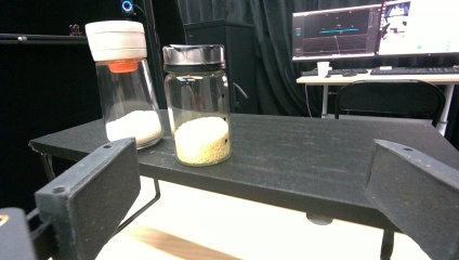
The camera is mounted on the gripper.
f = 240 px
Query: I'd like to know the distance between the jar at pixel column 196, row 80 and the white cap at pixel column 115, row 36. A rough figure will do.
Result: approx. 104 mm
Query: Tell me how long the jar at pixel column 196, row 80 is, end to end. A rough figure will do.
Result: approx. 103 mm
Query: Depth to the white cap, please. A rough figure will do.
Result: approx. 229 mm
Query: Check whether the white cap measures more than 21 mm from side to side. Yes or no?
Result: yes
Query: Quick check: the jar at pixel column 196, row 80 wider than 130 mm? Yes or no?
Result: no
